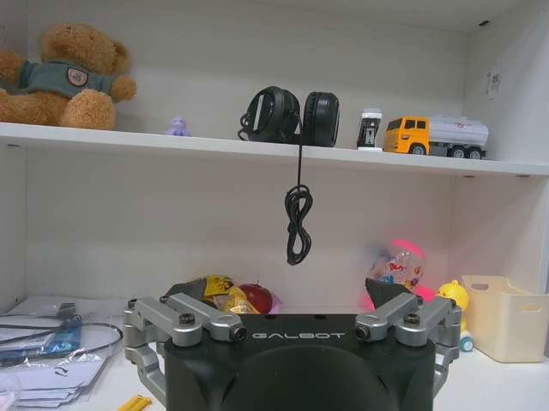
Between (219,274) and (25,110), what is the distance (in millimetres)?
463

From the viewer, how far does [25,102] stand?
1.671ft

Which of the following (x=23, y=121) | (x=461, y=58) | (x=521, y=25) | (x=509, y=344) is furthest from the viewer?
(x=461, y=58)

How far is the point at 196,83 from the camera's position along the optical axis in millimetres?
711

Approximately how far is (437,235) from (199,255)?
0.570 metres

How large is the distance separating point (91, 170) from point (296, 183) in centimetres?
43.3

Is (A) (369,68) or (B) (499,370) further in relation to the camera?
(A) (369,68)

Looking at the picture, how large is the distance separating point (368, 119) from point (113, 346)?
0.563m

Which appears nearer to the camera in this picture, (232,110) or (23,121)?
(23,121)

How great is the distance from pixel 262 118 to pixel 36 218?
1.693ft

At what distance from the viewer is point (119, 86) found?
59.6 centimetres

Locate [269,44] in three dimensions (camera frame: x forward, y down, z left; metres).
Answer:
(0.726, -0.355, 0.001)

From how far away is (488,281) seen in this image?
0.670 meters

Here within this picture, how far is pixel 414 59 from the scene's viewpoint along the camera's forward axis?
77.8 cm

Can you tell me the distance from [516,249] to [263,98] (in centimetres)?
55.9

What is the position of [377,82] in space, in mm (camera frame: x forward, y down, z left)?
(771, -290, -246)

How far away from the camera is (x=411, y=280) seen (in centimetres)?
70.7

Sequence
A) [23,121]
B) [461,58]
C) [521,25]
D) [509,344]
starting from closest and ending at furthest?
1. [23,121]
2. [509,344]
3. [521,25]
4. [461,58]

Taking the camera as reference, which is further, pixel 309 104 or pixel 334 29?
pixel 334 29

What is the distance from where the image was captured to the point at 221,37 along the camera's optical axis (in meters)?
0.709

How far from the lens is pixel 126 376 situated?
0.475 metres

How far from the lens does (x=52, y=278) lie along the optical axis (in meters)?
0.702

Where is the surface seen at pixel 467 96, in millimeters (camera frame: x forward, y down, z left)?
(786, -265, -467)
